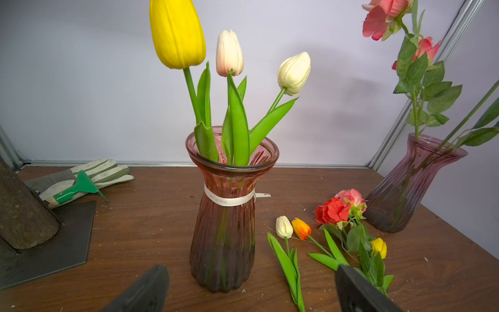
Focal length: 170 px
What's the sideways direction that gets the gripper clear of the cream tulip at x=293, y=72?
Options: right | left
left

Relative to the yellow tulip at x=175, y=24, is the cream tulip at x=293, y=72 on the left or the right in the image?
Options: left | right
right

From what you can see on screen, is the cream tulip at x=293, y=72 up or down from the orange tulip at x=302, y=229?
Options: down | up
up

